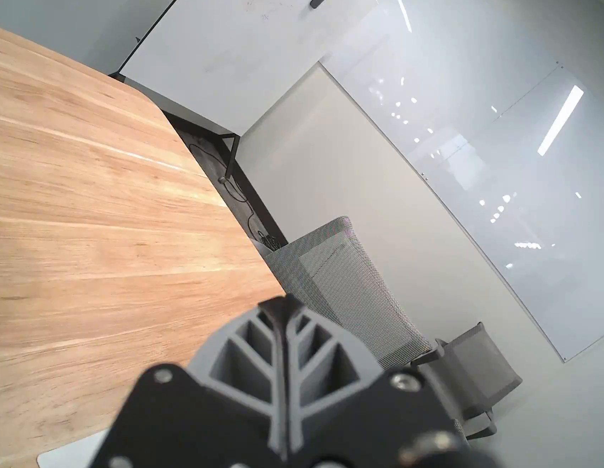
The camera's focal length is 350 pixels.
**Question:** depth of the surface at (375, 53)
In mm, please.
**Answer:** About 2599 mm

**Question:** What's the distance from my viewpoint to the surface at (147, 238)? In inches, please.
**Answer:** About 21.8 in

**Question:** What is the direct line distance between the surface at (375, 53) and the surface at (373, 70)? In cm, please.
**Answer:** About 14.8 cm

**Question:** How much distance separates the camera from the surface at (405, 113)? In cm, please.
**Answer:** About 249.4 cm

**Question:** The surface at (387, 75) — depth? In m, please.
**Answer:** About 2.561 m

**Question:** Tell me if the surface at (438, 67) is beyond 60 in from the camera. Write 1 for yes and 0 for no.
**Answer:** 1

